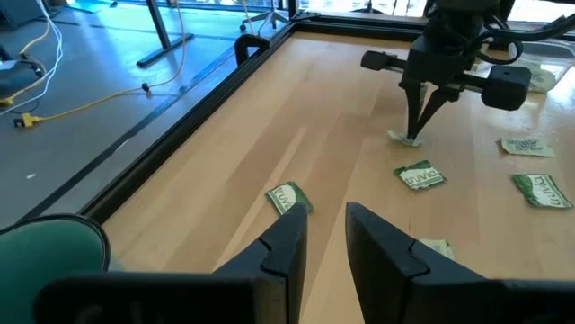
Q1. Say whether the surface at (31, 214) is located less than 97 centimetres from the camera that shot this. Return a boolean.
A1. false

Q2. What distance is there between the surface at (188, 148) and the surface at (250, 101)? I need it in centimetres. Use a full sentence.
A2. The Euclidean distance from the surface at (188, 148) to the surface at (250, 101) measures 14.0 centimetres.

Q3. Order the surface at (308, 22) and the surface at (50, 118) by distance to the camera: which is closest? Use a full sentence.
A3. Depth-wise, of the surface at (308, 22) and the surface at (50, 118), the nearer is the surface at (308, 22).

Q4. Give me the depth of the surface at (122, 43). I need it in centimetres. Use a full sentence.
A4. The depth of the surface at (122, 43) is 297.5 centimetres.

